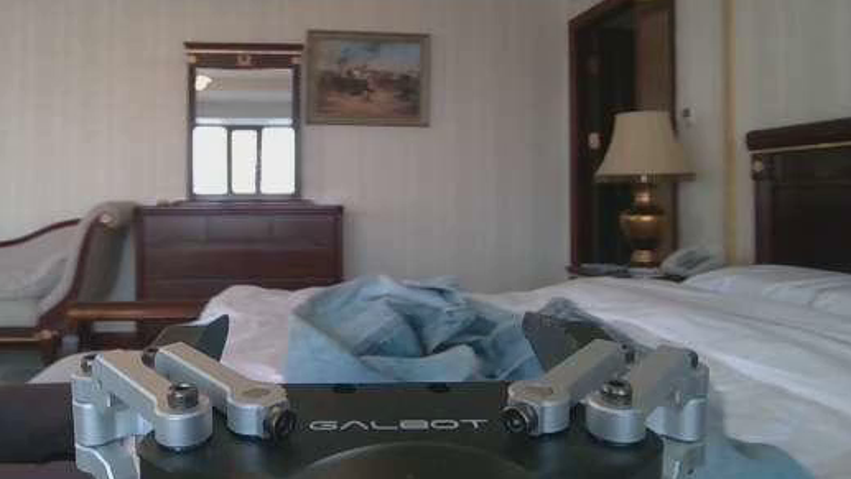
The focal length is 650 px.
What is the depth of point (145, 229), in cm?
356.1
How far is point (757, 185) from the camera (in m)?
2.514
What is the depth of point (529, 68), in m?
4.328
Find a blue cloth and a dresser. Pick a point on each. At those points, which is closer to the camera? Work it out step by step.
Blue cloth: pixel (371, 330), depth ≈ 77.4 cm
Dresser: pixel (196, 247), depth ≈ 358.8 cm
Depths: 77.4 < 358.8
Closer: blue cloth
